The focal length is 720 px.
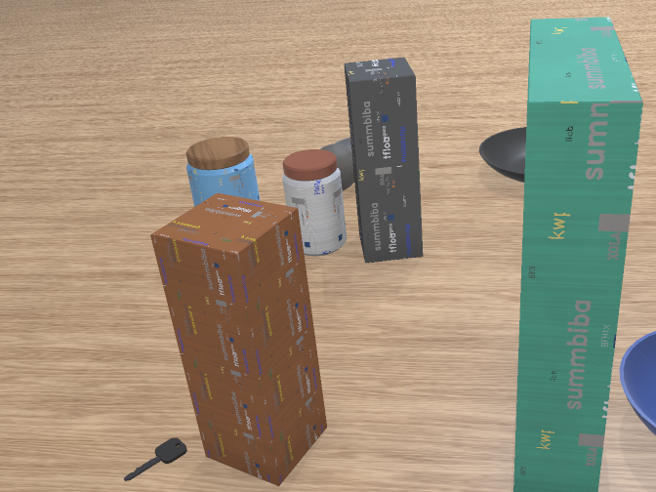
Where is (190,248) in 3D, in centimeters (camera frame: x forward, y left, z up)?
(47.4, 8.9, -0.2)

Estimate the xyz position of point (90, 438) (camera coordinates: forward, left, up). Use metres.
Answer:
(0.624, 0.202, -0.164)

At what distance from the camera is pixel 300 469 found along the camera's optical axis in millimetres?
567

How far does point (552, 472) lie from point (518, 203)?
490 mm

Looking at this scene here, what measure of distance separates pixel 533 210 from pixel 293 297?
192mm

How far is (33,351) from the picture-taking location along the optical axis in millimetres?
747

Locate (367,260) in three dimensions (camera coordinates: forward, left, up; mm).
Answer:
(831, -46, -16)

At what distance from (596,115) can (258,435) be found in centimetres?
32.8

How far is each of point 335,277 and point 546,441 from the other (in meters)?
0.37

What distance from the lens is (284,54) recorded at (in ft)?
5.70

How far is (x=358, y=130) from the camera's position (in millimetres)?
755

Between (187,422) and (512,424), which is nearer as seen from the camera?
(512,424)

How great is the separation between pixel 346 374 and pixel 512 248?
284mm

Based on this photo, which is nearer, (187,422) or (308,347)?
(308,347)

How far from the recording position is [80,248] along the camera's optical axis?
940 mm

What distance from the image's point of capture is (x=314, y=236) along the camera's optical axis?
84.1 centimetres

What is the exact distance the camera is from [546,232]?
409 mm

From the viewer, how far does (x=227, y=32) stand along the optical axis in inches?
78.98

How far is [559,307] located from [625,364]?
0.17 metres

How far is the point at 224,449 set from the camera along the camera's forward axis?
56.9 cm
